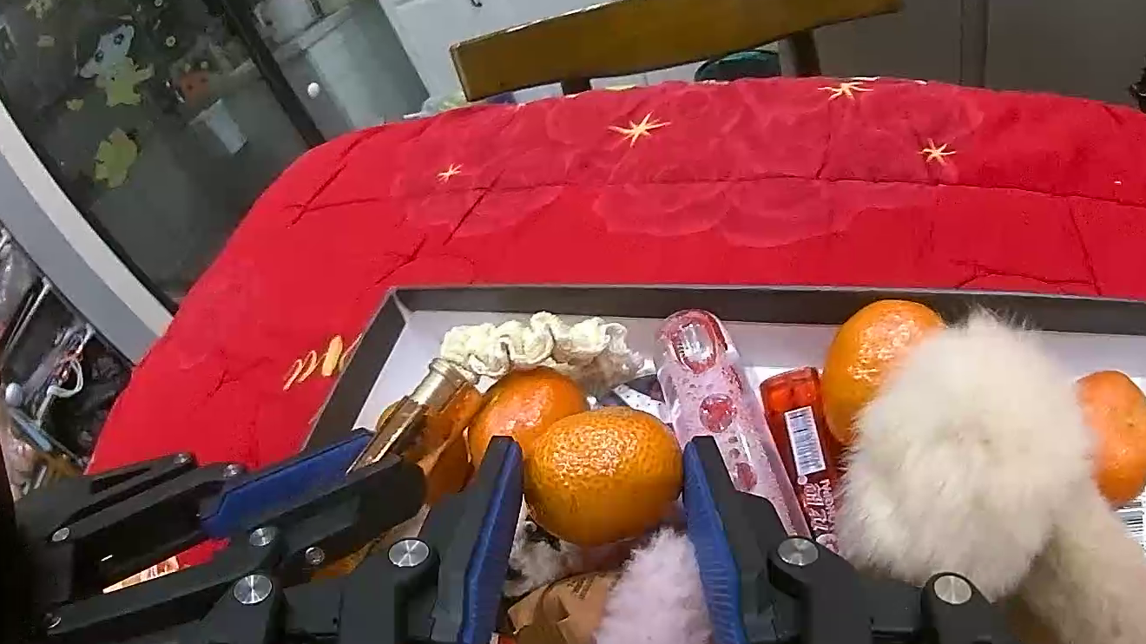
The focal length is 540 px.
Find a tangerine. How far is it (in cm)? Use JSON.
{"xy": [602, 489], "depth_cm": 10.7}
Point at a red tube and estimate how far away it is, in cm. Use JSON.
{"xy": [799, 433], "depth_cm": 14.0}
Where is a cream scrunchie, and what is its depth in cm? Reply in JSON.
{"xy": [533, 339], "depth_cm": 15.4}
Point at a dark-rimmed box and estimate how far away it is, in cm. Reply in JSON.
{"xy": [776, 299], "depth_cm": 15.3}
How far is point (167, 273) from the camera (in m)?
1.172
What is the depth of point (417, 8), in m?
1.560
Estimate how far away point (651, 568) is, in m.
0.101
